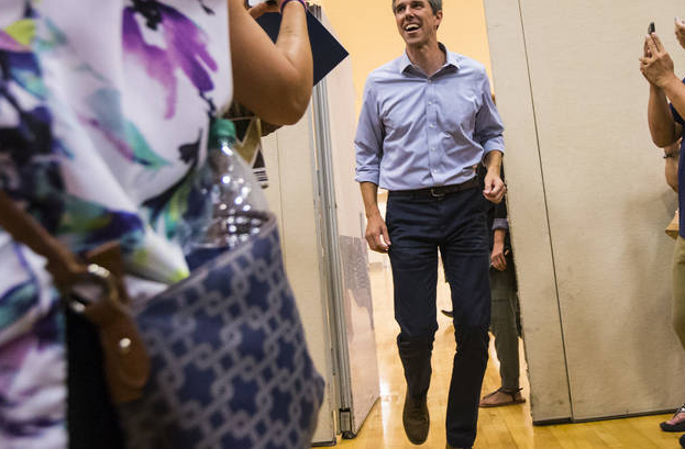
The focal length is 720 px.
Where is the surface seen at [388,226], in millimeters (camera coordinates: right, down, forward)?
(182, 7, 2790)

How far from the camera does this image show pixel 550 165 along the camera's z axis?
317 cm

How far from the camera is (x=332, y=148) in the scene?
3.42m

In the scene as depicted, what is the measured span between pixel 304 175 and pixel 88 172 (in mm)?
2911

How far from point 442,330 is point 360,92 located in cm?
248

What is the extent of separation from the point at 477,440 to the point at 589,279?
0.86 metres

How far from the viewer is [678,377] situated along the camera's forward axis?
10.00 feet

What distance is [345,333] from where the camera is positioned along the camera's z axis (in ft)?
10.8

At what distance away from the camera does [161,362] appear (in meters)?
0.41

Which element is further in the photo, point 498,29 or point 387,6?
point 387,6

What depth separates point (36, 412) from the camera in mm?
379

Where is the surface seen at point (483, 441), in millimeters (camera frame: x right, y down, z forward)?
(572, 876, 2927)

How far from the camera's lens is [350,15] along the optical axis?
4.76m

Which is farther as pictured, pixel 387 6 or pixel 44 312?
pixel 387 6

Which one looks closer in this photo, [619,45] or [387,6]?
[619,45]

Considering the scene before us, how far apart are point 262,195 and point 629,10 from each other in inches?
122

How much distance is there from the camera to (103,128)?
43 cm

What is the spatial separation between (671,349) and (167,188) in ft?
10.1

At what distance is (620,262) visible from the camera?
10.2 feet

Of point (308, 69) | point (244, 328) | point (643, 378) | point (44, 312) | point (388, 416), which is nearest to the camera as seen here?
point (44, 312)

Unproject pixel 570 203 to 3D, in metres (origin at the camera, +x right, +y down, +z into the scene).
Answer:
(1.03, -0.09, 3.16)

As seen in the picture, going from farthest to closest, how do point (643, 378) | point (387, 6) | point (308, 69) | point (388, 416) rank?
point (387, 6)
point (388, 416)
point (643, 378)
point (308, 69)

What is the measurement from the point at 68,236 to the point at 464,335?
7.47 ft
